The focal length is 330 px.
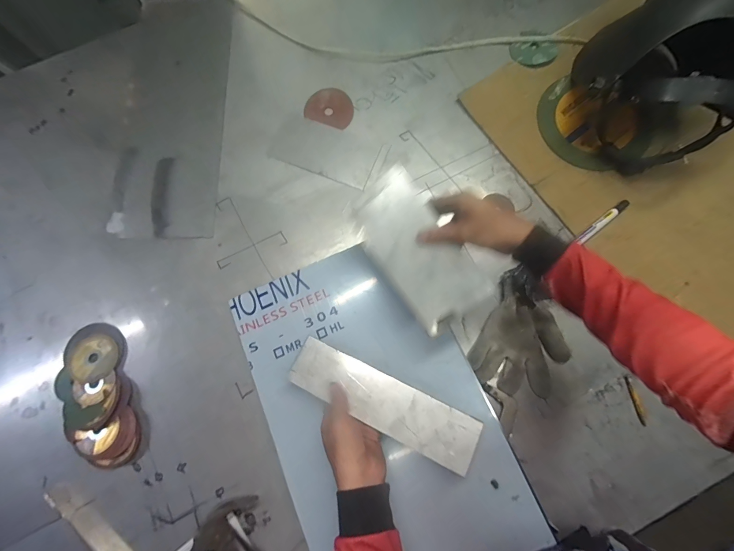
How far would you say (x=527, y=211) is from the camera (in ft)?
1.963

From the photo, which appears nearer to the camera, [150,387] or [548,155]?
[150,387]

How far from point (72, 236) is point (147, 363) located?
28.4cm

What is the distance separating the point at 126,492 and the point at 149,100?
2.274 ft

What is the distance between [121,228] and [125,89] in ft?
0.962

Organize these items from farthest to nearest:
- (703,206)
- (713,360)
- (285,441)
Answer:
(703,206)
(285,441)
(713,360)

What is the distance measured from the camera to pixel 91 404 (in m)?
0.515

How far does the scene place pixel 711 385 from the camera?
30.3 centimetres

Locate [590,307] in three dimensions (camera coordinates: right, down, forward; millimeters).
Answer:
(243, 34, 355)

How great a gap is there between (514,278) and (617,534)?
0.366m

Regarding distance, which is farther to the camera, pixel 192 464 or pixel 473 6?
pixel 473 6

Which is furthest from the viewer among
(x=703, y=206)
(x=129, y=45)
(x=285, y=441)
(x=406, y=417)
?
(x=129, y=45)

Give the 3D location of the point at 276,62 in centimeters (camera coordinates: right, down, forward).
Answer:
(-18.3, -43.0, 66.3)

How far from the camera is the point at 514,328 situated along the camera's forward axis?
53.1cm

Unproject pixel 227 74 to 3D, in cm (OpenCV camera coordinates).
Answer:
(-27.8, -40.0, 65.3)

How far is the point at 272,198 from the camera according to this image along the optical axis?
608 mm

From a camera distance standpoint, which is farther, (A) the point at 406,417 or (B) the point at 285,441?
(B) the point at 285,441

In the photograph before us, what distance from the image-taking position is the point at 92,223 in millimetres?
600

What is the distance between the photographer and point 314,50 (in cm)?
67.5

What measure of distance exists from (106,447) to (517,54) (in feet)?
3.291

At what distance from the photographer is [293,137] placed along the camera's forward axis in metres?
0.625

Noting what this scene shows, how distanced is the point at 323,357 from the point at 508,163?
48.4 centimetres

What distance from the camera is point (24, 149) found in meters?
0.634
